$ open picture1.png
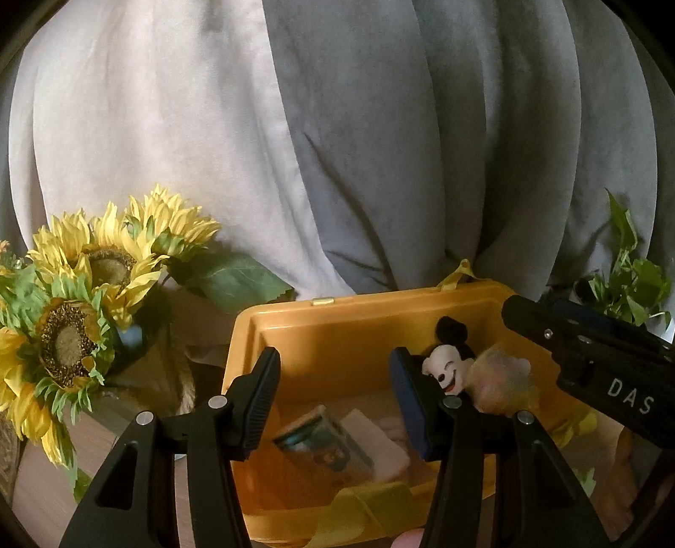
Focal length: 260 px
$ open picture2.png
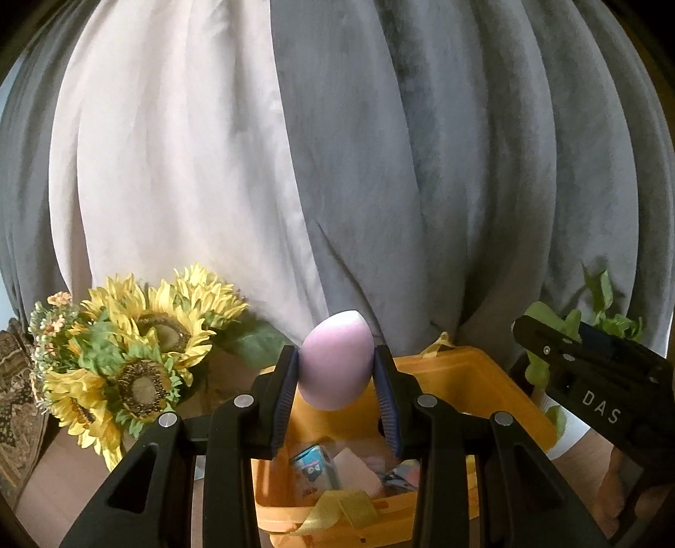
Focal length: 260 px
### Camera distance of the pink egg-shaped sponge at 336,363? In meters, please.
0.105

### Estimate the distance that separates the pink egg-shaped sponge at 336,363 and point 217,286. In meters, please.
0.181

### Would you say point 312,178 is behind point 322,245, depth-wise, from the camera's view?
no

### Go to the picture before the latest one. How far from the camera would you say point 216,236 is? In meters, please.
0.249

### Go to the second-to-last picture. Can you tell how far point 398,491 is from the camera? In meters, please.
0.079

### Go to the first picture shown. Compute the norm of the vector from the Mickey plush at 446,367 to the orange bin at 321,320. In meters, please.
0.123

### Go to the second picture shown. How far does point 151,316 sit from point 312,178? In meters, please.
0.249

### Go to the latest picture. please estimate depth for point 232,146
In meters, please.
0.244

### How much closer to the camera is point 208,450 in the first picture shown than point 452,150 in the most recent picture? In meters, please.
0.199

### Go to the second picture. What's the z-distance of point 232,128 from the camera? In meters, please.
0.239

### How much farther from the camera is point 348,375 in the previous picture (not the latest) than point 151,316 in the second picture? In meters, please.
0.060

